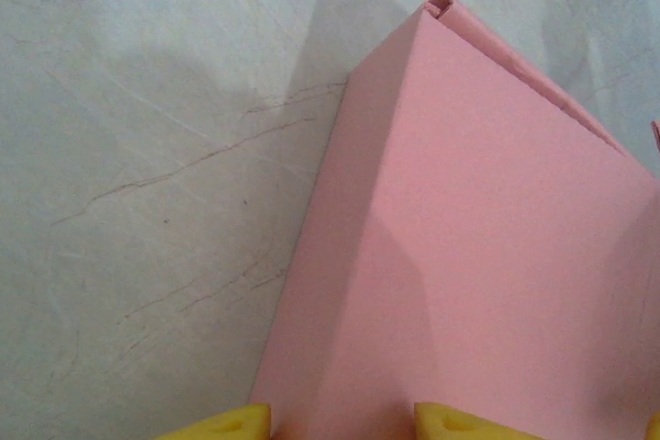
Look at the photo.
- How should I move — left/right, up/down — so the gripper aims at the pink paper box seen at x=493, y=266?
- Move the gripper 3.9 centimetres right and 2.4 centimetres up.
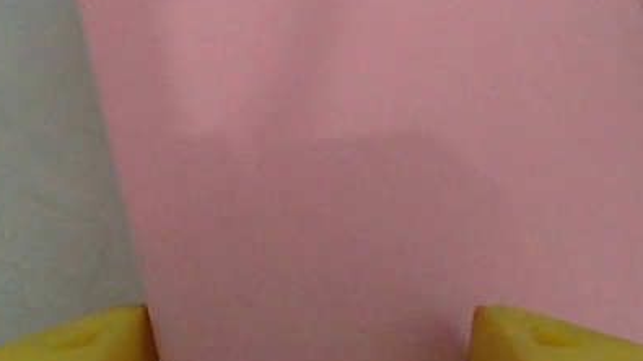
- How should I move — left/right, up/down — so the gripper aims at the pink paper box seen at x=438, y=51?
- Move the gripper 2.3 centimetres right and 3.0 centimetres up.
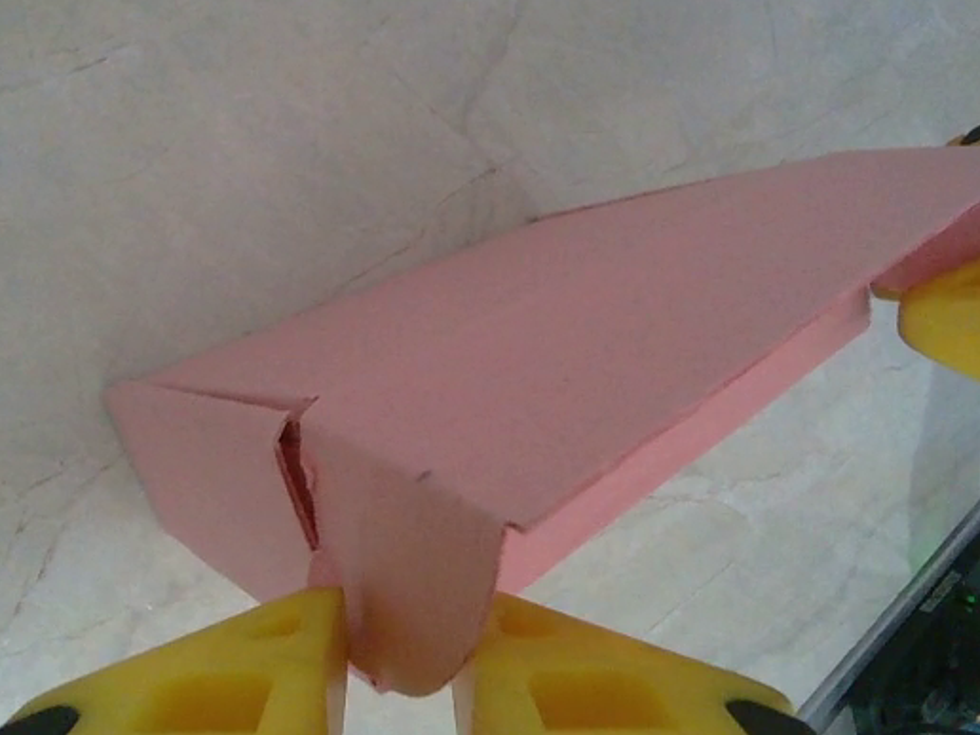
- How should I move — left/right, up/down — so the gripper aims at the pink paper box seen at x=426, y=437?
- Move the gripper 0.3 centimetres right and 2.6 centimetres up.
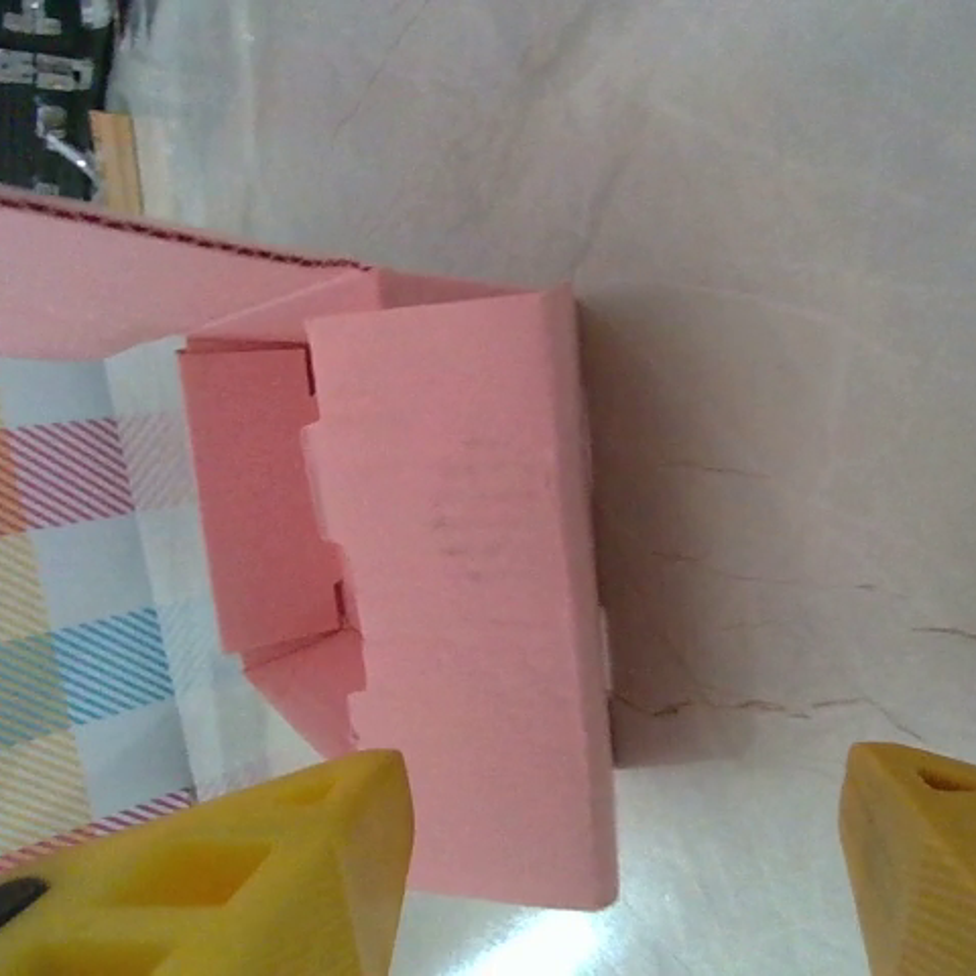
- How should I move — left/right, up/down — so the gripper aims at the pink paper box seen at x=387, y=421?
- Move the gripper 3.5 centimetres left and 2.9 centimetres up.
